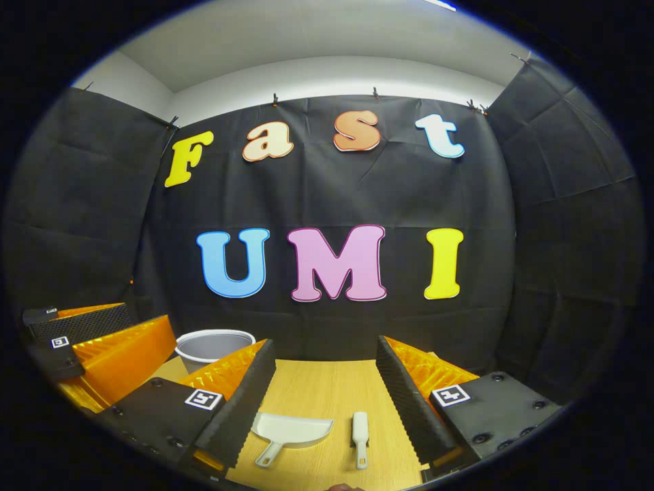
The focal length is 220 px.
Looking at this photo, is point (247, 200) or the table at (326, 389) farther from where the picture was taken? Point (247, 200).
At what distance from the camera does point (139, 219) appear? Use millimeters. Around 516 millimeters.
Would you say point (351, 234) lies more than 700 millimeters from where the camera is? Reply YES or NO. NO.
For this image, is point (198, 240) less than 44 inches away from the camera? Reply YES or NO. YES.
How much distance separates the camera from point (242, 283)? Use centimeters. Around 45.6 centimeters.
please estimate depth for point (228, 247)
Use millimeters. Around 464 millimeters.
